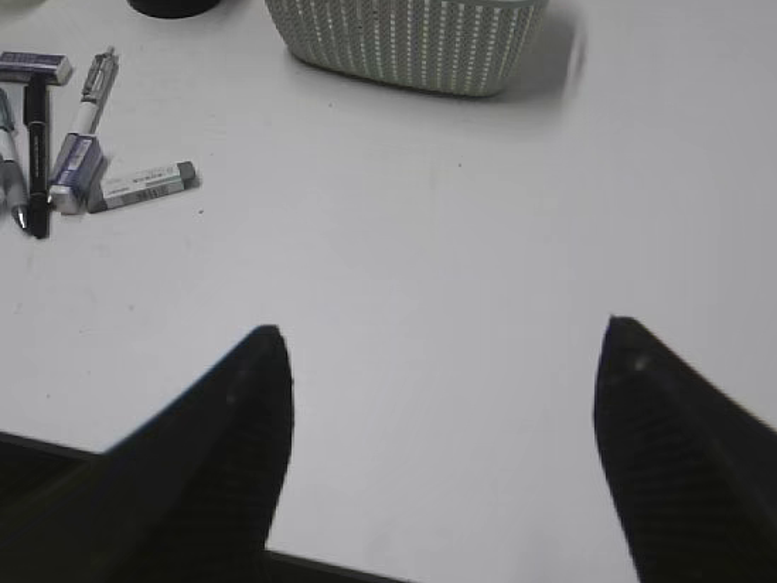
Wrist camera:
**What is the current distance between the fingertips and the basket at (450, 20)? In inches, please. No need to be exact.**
14

